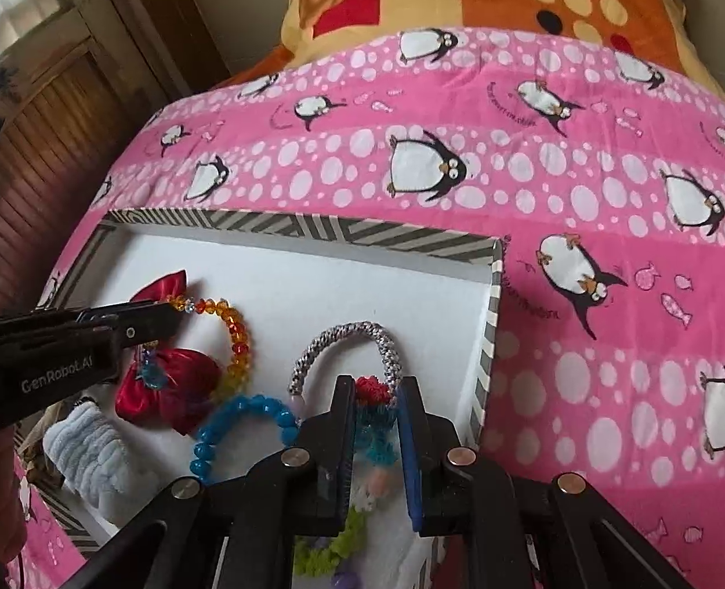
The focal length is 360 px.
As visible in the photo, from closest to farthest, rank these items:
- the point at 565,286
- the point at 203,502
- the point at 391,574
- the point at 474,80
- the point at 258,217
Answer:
the point at 203,502 < the point at 391,574 < the point at 565,286 < the point at 258,217 < the point at 474,80

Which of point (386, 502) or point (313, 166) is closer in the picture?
point (386, 502)

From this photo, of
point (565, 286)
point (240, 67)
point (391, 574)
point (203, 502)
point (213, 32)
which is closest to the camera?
point (203, 502)

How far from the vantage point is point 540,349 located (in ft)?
0.513

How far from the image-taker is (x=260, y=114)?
0.307 metres

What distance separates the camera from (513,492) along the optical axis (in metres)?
0.063

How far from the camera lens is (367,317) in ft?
0.605

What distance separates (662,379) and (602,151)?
152 millimetres

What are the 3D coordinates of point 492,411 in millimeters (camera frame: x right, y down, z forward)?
(59, 53, 148)

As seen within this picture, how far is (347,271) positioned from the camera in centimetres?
20.1

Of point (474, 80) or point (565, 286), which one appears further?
point (474, 80)

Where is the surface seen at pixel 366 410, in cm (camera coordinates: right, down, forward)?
(0.1, 4.2, 12.6)

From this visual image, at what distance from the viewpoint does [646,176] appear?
0.564ft

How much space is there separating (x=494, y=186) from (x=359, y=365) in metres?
0.136

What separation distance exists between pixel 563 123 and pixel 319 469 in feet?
0.839

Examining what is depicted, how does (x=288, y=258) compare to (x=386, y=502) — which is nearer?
(x=386, y=502)

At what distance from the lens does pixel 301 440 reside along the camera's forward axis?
0.089m

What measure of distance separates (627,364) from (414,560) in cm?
13.5

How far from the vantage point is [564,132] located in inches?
7.90

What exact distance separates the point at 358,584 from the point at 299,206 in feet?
0.748

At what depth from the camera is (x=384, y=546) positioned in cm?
12.5

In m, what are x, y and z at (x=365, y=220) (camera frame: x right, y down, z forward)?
(0.001, -0.036, 0.171)

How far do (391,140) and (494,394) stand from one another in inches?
6.94
